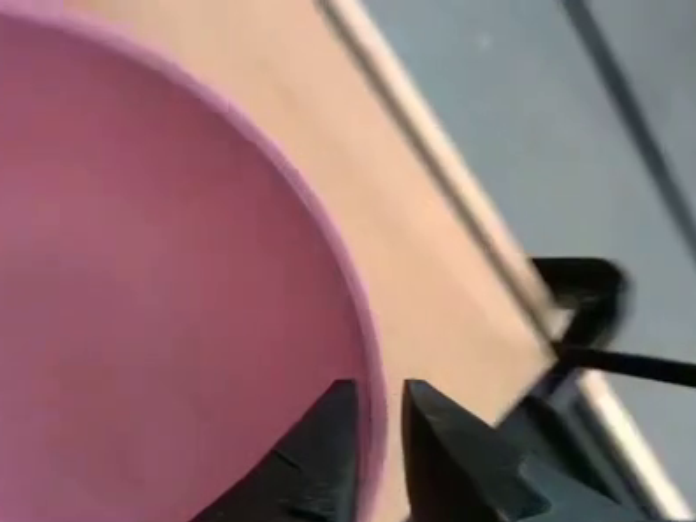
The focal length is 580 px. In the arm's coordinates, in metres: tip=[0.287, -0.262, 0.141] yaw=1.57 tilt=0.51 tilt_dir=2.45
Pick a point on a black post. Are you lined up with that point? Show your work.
Black post: pixel (580, 287)
Going straight down, the gripper lands at: (393, 413)
Error right in the picture ≈ 0.163 m
Error up in the picture ≈ 0.037 m
Picture right, in the arm's axes = (cos(yaw), sin(yaw)) = (cos(1.57), sin(1.57)) = (0.001, 1.000)
Picture up, in the arm's axes = (-sin(yaw), cos(yaw)) = (-1.000, 0.001)
Move = error right × picture right + error up × picture up = 0.163 × (0.001, 1.000) + 0.037 × (-1.000, 0.001) = (-0.037, 0.163) m
Goal = tip + move = (0.287, -0.262) + (-0.037, 0.163) = (0.250, -0.099) m
Length of the move = √((-0.037)² + 0.163²) = 0.167 m
Lined up (within 0.02 m)? 0.167 ≥ 0.02, so no
